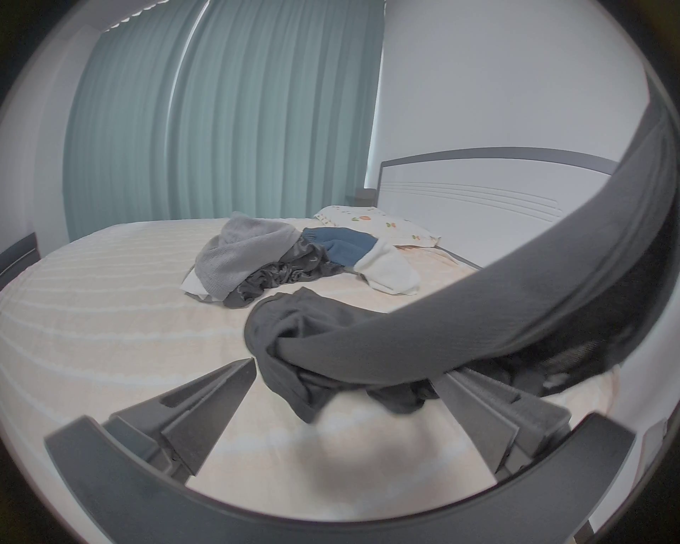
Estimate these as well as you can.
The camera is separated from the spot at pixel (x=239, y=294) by 0.275 metres.
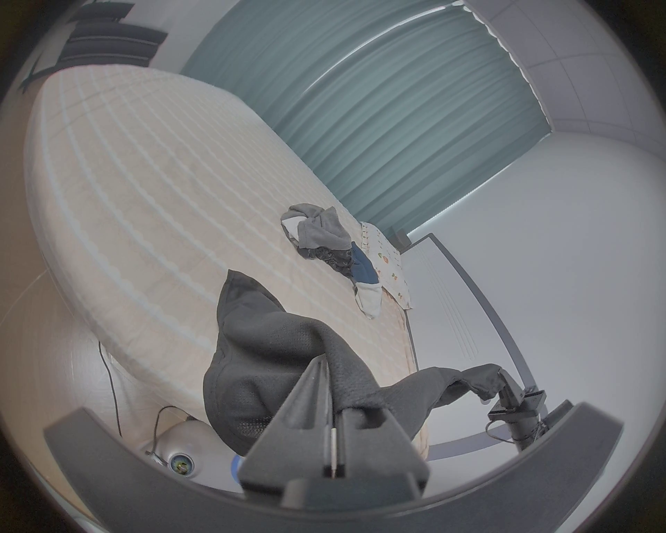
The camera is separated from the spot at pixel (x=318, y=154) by 1.512 metres.
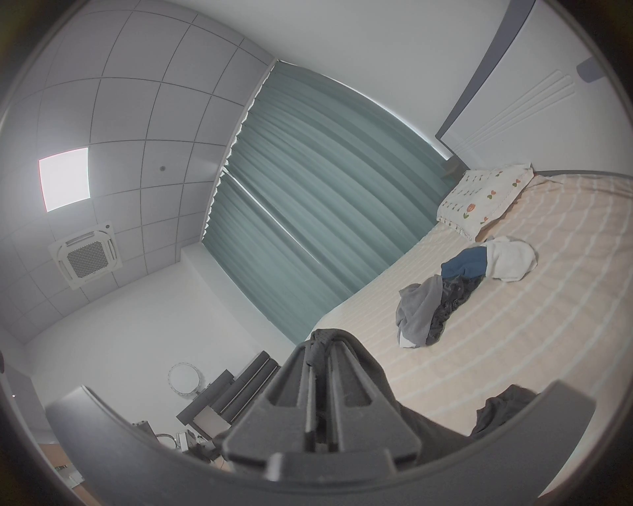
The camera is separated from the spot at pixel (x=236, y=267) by 2.809 metres.
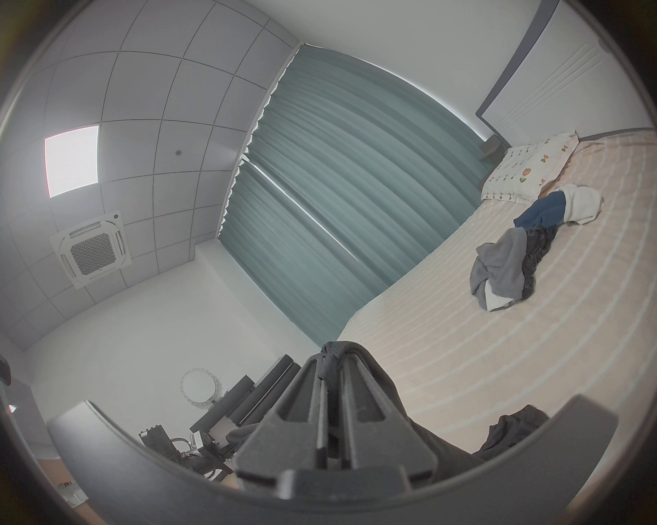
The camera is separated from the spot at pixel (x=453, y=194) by 1.298 metres.
